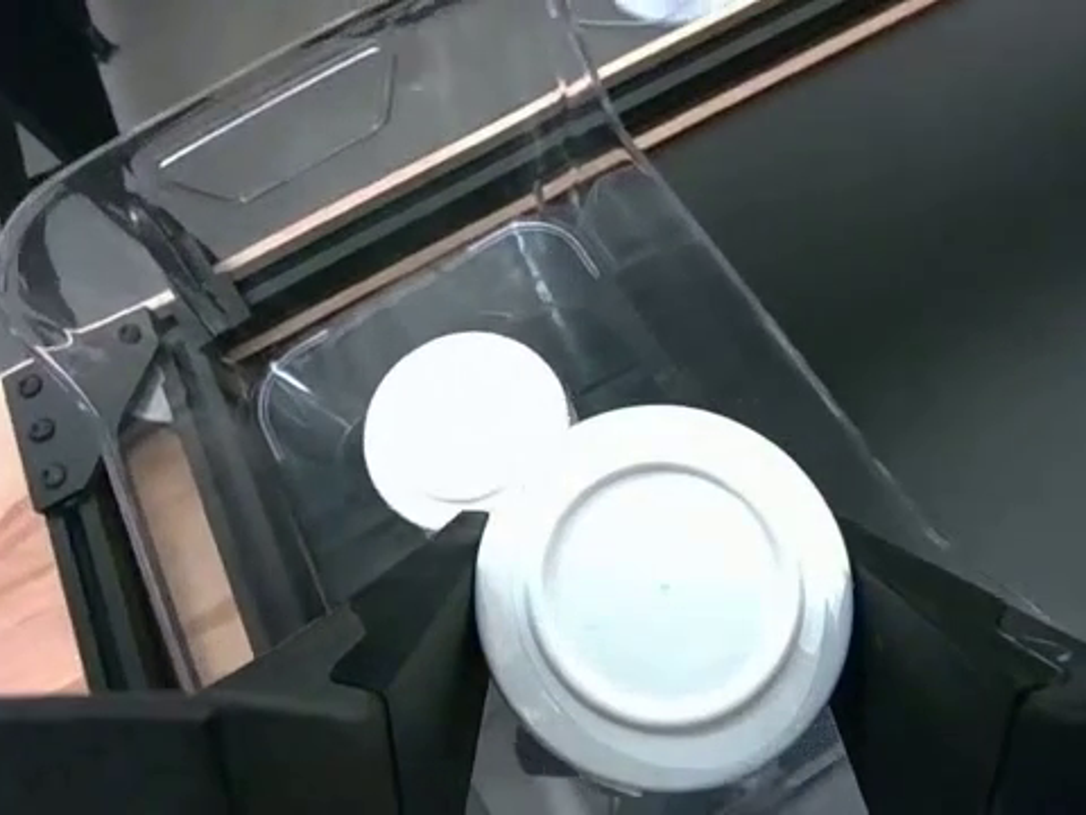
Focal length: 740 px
Grasp planning: width of the white-lidded jar located at (x=661, y=592)?
Answer:
0.044 m
The white-lidded jar located at (x=661, y=592) is how far from the camera?
Answer:
0.083 m
